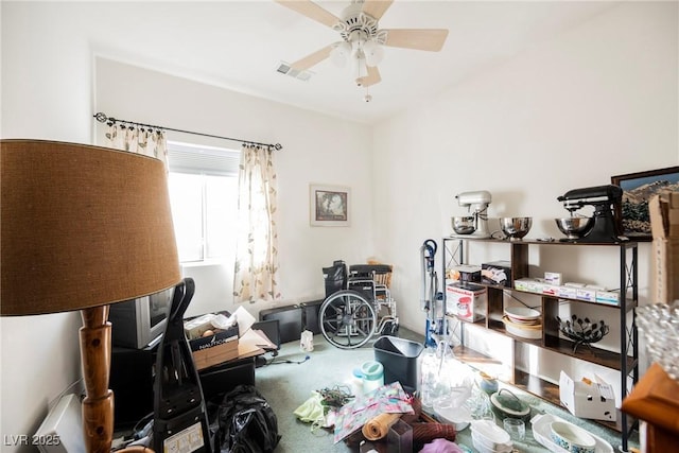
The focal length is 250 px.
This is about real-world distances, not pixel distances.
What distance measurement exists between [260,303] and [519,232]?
274 centimetres

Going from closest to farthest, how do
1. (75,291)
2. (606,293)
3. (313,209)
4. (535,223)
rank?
(75,291) → (606,293) → (535,223) → (313,209)

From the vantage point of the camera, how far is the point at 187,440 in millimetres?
1268

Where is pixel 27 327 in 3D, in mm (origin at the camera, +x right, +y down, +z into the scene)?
(-1360, 439, 1096)

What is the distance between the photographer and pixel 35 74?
3.93 feet

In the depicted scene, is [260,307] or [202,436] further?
[260,307]

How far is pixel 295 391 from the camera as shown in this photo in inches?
80.7

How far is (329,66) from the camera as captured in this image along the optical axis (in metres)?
2.42

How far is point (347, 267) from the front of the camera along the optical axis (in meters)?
3.38

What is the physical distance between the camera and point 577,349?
1.79 m

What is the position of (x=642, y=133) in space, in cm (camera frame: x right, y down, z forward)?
(200, -62, 167)

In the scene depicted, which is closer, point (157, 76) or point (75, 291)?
point (75, 291)

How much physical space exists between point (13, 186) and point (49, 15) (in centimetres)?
176

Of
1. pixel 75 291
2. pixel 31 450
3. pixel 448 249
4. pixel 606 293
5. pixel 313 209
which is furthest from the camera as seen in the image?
pixel 313 209

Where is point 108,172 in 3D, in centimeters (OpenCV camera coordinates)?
(-52, -12, 57)

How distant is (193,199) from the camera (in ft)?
9.19

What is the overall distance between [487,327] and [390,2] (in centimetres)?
245

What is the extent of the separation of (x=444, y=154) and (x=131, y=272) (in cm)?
301

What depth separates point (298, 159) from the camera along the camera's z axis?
10.8ft

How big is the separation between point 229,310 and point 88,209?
2.62 metres

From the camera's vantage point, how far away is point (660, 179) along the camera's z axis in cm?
159

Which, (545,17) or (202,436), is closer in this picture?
(202,436)

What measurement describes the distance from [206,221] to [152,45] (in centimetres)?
165
